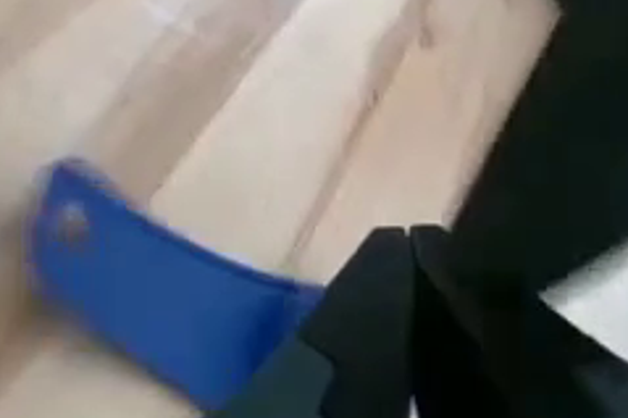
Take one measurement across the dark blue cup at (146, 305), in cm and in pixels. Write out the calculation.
Real size ≈ 3.0 cm
Edge pixels: (121, 354), (182, 237)
Size in pixels = √((182 − 121)² + (354 − 237)²) = 132 px
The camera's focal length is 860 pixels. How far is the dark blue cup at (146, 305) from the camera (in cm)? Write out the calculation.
Depth = focal length × real size ÷ size in pixels = 860 × 3.0 ÷ 132 = 19.5 cm
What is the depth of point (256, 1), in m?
0.273
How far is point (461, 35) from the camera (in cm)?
37.4
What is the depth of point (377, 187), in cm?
28.5
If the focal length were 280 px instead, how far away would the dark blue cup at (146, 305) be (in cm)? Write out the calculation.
Depth = focal length × real size ÷ size in pixels = 280 × 3.0 ÷ 132 = 6.4 cm
